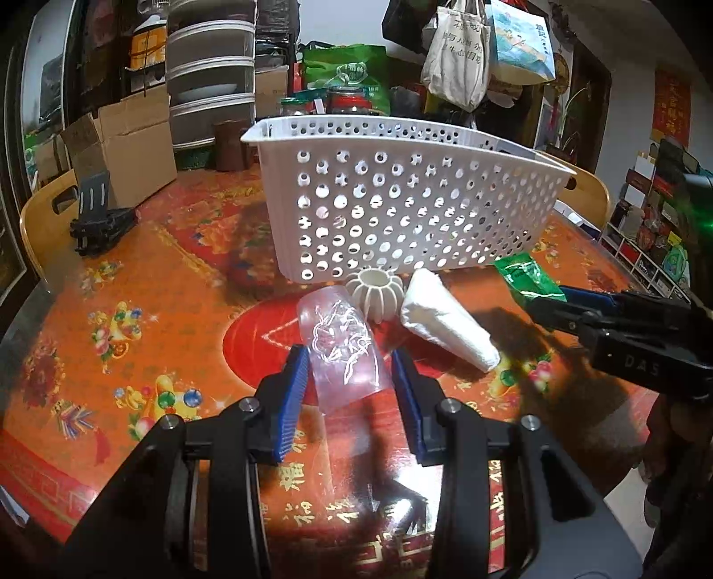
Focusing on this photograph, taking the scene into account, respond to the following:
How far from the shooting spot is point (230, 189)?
0.423 meters

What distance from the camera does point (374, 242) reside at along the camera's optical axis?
198mm

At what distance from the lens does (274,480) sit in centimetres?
11.0

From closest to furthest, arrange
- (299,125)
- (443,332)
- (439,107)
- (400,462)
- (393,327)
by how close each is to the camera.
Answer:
(400,462) → (443,332) → (393,327) → (299,125) → (439,107)

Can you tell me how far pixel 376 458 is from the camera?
12.4 centimetres

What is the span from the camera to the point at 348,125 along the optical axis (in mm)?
317

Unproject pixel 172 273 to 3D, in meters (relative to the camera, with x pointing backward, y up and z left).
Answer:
(-0.237, 0.009, 0.179)

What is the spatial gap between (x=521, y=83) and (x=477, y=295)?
3.326 feet

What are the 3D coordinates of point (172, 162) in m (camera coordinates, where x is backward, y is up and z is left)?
(-0.466, 0.261, 0.384)

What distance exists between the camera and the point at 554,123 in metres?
1.540

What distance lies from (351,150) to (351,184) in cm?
2.2

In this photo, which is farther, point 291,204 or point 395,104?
point 395,104

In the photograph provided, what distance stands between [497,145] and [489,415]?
330mm

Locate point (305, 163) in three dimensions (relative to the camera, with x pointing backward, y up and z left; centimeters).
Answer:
(-14.9, 7.0, 2.5)

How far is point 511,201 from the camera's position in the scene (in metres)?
0.193

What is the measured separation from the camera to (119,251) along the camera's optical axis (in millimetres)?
266

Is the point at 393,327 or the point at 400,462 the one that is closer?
the point at 400,462

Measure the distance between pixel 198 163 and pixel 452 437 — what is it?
2.332 feet

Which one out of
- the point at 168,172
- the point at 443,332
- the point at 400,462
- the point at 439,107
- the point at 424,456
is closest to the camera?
the point at 424,456

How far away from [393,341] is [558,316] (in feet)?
0.381

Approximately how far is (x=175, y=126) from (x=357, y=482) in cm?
74.1

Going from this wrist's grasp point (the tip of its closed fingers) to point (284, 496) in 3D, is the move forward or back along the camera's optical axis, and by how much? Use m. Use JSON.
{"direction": "back", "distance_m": 0.027}

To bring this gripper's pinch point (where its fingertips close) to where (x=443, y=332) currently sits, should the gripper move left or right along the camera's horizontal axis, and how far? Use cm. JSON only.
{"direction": "right", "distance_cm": 5.8}

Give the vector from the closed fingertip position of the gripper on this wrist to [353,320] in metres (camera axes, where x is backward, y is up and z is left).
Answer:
(0.001, 0.017, -0.002)

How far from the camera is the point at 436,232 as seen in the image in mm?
201

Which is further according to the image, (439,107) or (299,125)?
(439,107)

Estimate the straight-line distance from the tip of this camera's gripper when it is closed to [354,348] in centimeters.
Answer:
1.2
